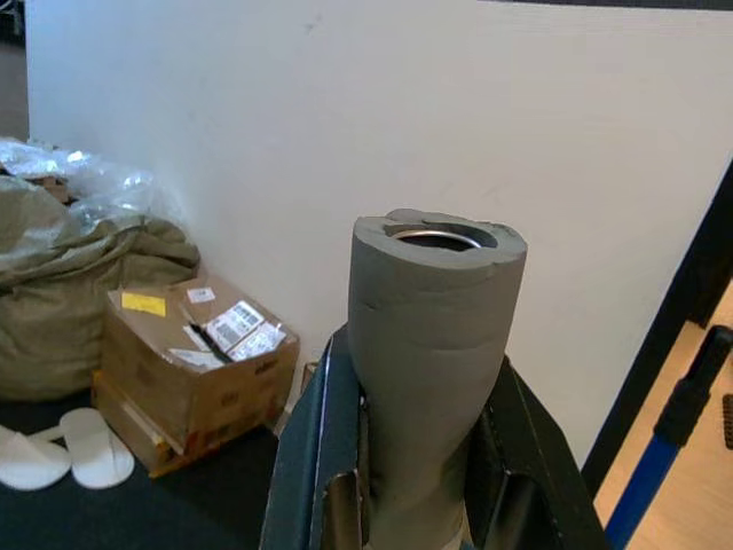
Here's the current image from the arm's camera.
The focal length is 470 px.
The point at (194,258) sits 128.7 centimeters from the camera.
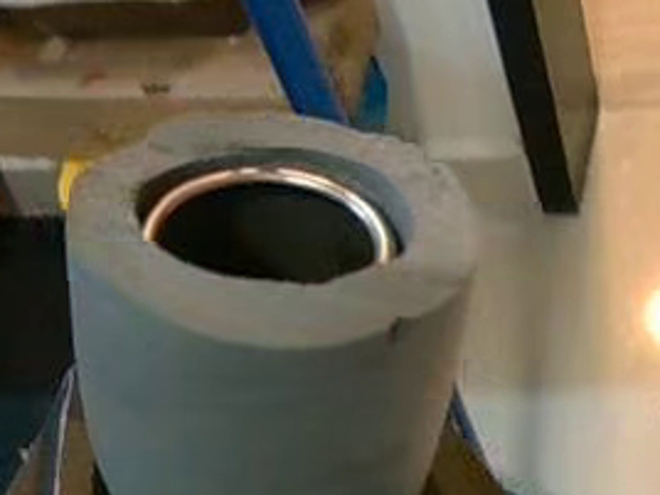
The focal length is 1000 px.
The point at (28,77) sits 87.4 centimeters from the camera.
